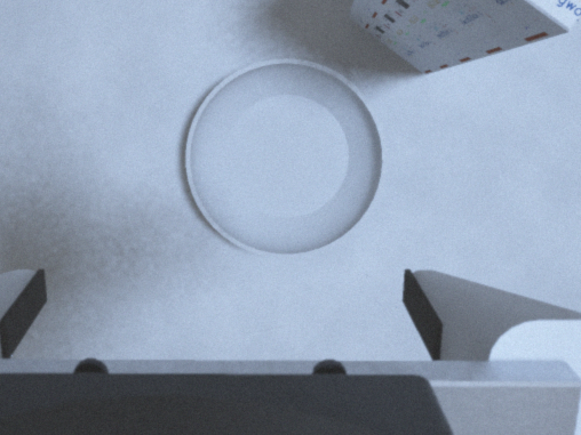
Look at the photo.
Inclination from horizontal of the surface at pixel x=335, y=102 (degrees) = 38
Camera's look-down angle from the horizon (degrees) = 80
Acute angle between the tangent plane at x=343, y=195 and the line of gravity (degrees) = 56
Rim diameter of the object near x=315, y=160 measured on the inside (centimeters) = 13.6
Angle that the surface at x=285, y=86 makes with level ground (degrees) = 36
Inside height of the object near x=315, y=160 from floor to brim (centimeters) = 3.1
